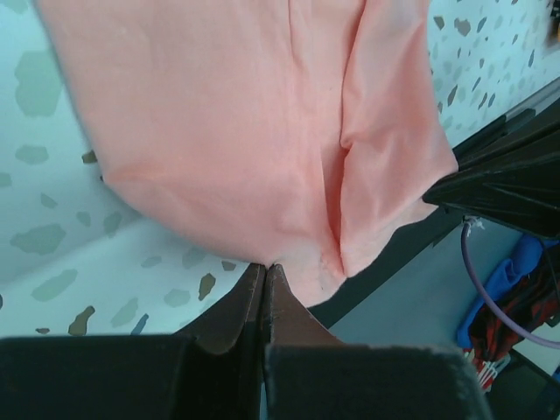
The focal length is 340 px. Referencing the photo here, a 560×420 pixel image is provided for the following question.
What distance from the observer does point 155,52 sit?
15.1cm

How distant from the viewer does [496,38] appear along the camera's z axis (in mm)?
340

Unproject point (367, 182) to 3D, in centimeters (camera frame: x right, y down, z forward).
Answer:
(5.6, -2.1, 23.3)

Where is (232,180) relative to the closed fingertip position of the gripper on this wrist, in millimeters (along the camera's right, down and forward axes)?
(-22, -43, 47)

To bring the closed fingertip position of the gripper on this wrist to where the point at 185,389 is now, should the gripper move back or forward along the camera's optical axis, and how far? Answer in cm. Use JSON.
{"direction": "back", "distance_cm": 11.2}

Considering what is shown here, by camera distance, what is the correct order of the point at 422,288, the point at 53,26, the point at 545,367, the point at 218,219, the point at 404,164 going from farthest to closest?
the point at 545,367 > the point at 422,288 > the point at 404,164 > the point at 218,219 > the point at 53,26

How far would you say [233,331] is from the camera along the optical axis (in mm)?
77

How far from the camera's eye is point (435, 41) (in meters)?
0.279

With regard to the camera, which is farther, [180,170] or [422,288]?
[422,288]

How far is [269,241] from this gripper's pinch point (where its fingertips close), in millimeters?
66

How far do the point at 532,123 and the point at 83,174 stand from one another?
0.242 metres

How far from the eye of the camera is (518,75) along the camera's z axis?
40.7 cm

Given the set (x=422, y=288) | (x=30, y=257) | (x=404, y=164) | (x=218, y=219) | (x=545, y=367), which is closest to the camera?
(x=30, y=257)

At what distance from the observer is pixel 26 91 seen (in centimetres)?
13.0

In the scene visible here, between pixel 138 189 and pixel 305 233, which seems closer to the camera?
pixel 138 189

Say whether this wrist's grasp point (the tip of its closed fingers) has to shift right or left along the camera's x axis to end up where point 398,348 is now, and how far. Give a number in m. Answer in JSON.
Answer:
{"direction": "right", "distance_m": 0.019}

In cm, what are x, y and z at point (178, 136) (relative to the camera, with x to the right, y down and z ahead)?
(-5.4, -3.9, 17.1)

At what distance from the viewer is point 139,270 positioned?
0.629ft

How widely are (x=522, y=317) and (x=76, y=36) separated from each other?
81.8 cm

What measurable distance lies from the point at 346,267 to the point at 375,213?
0.044 metres

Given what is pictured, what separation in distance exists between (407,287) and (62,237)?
0.385 metres

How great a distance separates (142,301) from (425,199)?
0.621 ft

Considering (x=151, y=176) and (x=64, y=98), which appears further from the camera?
(x=151, y=176)

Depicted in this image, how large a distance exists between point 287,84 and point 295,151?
0.041 meters

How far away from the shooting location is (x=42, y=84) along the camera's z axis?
132 mm

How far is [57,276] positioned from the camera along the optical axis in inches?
6.48

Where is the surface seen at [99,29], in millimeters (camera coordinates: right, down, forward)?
(-75, -74, 136)
